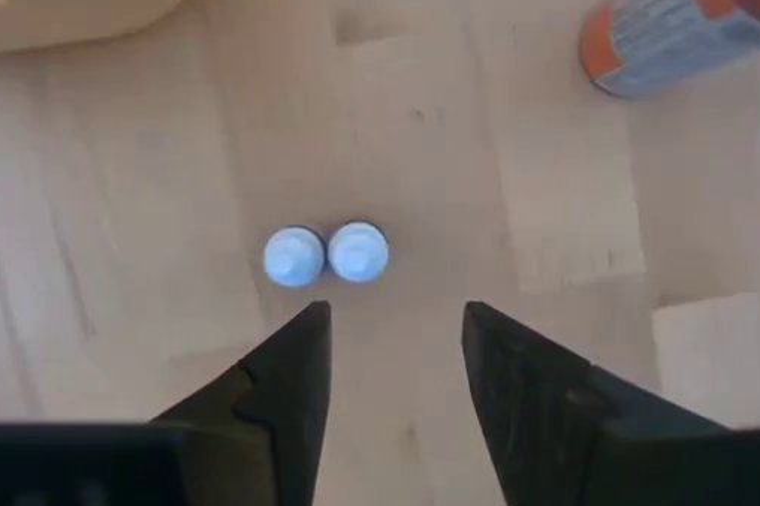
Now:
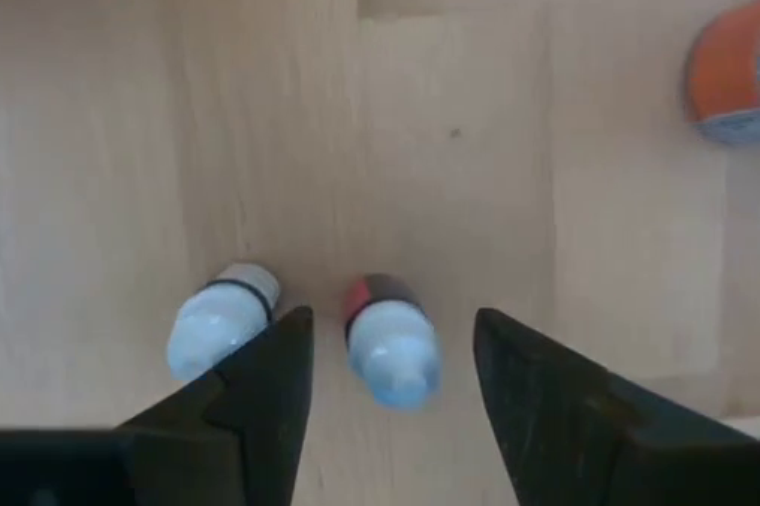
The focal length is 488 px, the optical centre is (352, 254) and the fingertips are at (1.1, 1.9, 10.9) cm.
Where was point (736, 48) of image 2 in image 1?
[602, 28]
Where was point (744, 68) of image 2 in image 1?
[607, 41]
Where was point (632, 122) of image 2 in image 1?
[545, 90]
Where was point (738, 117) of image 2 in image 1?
[612, 76]
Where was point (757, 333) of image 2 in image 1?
[672, 238]
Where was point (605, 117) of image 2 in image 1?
[525, 90]
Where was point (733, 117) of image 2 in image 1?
[610, 76]
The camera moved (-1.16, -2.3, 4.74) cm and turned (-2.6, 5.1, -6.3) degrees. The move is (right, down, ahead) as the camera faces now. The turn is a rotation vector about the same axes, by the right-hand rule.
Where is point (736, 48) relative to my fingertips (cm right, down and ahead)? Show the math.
Same point in image 1: (602, 28)
Lens distortion: small
Without the rotation = (602, 28) rotated by (2.6, -5.1, 6.3) degrees = (577, 37)
Shift in x = 577 − 736 = -159 px
Pixels from centre = 577 − 352 = 225 px
Depth = (focal length × move right − pixels from centre × move ahead) / shift = (488 × (-1.16) − 225 × 4.74) / (-159) = (-566.08 − 1066.5) / (-159) = -1632.58 / (-159) = 10.3 cm
Right of the camera = (x − centre x) × depth / focal length = (736 − 352) × 10.3 / 488 = 8.1 cm
Down from the camera = (y − centre y) × depth / focal length = (48 − 254) × 10.3 / 488 = -4.3 cm
From the fingertips = (right, down, depth) − fingertips = (8.1, -4.3, 10.3) − (1.1, 1.9, 10.9) = (7.0, -6.2, -0.6) cm
Would closing now pinch that exact spot? no
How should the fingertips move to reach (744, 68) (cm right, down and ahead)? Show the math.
Same point in image 1: (607, 41)
Lens distortion: small
Without the rotation = (607, 41) rotated by (2.6, -5.1, 6.3) degrees = (580, 51)
Shift in x = 580 − 744 = -164 px
Pixels from centre = 580 − 352 = 228 px
Depth = (focal length × move right − pixels from centre × move ahead) / shift = (488 × (-1.16) − 228 × 4.74) / (-164) = (-566.08 − 1080.72) / (-164) = -1646.8 / (-164) = 10.0 cm
Right of the camera = (x − centre x) × depth / focal length = (744 − 352) × 10.0 / 488 = 8.0 cm
Down from the camera = (y − centre y) × depth / focal length = (68 − 254) × 10.0 / 488 = -3.8 cm
From the fingertips = (right, down, depth) − fingertips = (8.0, -3.8, 10.0) − (1.1, 1.9, 10.9) = (6.9, -5.7, -0.9) cm
Would closing now pinch that exact spot? no
